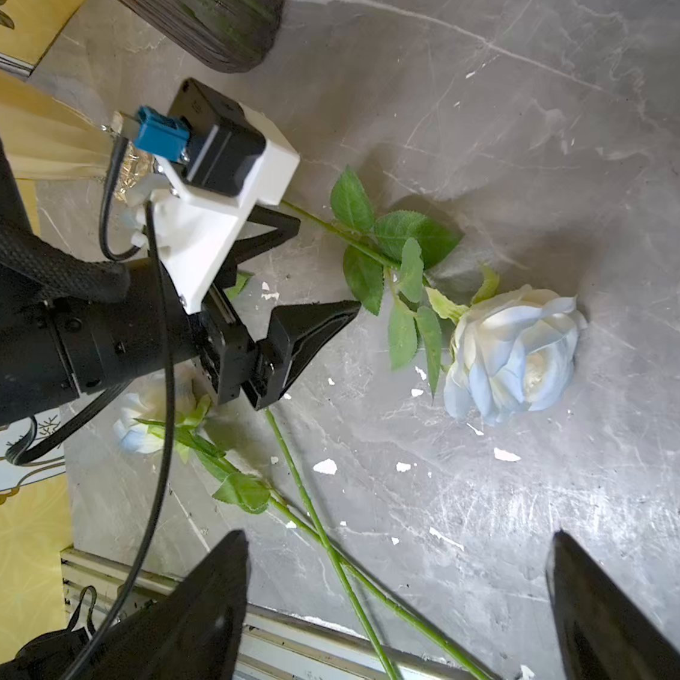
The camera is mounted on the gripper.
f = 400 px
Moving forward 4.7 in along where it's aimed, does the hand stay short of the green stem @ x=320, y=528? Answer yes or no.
yes
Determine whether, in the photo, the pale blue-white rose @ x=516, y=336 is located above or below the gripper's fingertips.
above
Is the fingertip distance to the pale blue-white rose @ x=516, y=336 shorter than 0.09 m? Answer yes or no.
no
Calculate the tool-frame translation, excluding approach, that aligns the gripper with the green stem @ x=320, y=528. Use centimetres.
left by 6.1 cm, down by 20.8 cm
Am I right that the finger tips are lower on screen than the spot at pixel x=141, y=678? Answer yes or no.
no
